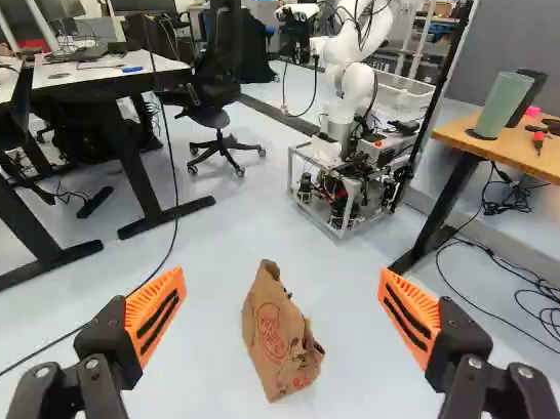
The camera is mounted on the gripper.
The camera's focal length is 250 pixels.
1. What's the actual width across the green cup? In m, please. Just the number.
0.080
